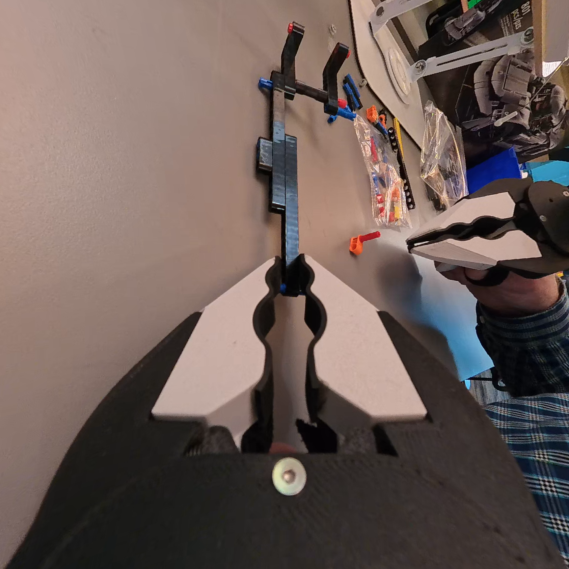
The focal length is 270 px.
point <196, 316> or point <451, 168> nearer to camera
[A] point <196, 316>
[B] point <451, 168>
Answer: A
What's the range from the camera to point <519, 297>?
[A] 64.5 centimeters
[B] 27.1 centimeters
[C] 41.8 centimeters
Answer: B
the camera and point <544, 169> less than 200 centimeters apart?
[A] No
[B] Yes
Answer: A
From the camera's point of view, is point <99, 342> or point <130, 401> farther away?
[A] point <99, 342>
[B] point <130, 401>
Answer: A
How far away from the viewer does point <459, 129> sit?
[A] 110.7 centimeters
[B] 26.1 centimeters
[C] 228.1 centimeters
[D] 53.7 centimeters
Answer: D
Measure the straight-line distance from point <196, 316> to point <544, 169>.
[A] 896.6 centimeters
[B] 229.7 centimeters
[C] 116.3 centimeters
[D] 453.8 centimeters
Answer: D
